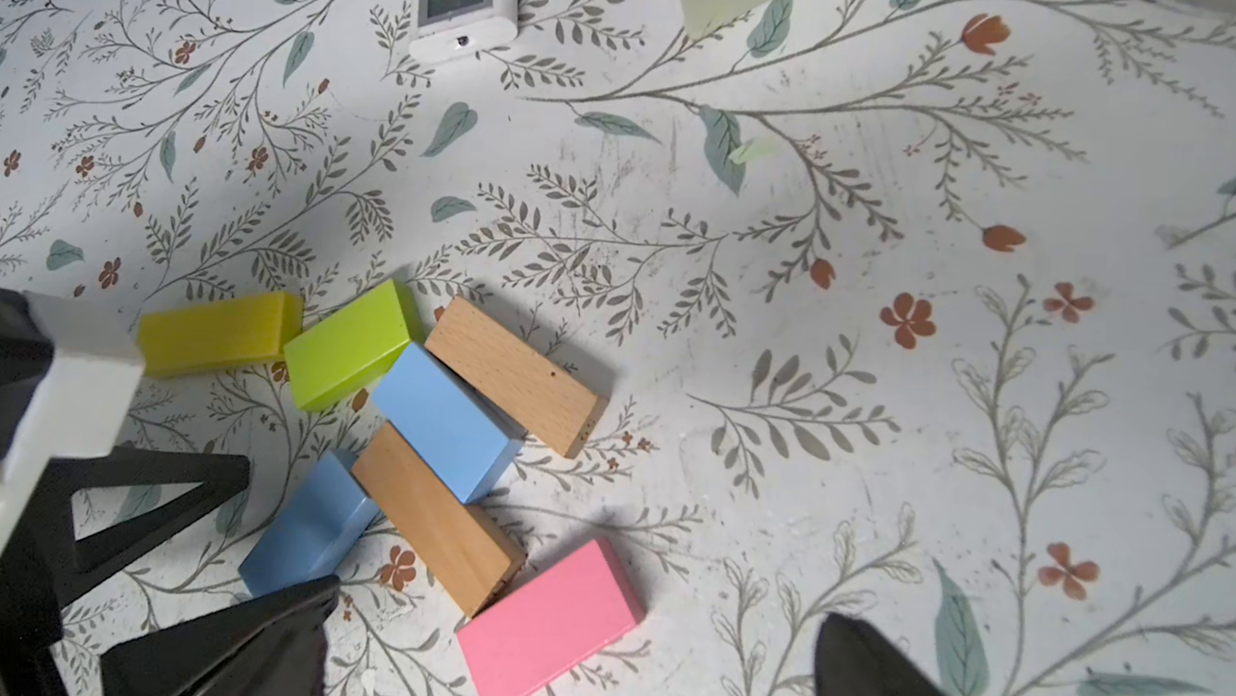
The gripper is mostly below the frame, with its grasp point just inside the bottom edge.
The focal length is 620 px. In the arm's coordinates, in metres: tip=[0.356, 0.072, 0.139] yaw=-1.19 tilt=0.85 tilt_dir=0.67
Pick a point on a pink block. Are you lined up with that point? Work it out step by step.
Pink block: at (549, 622)
Where the gripper would land if lowered vertically: (698, 588)
Offset right in the image ≈ -0.049 m
Offset up in the image ≈ -0.010 m
Image right, in the arm's axes = (cos(yaw), sin(yaw)) = (cos(-1.19), sin(-1.19)) = (0.372, -0.928)
Image up, in the arm's axes = (-sin(yaw), cos(yaw)) = (0.928, 0.372)
Move = offset right × image right + offset up × image up = -0.049 × (0.372, -0.928) + (-0.010) × (0.928, 0.372) = (-0.028, 0.042) m
Goal = tip + move = (0.356, 0.072) + (-0.028, 0.042) = (0.328, 0.114) m
Length of the move = √((-0.028)² + 0.042²) = 0.050 m
Lined up (within 0.02 m)? 0.050 ≥ 0.02, so no
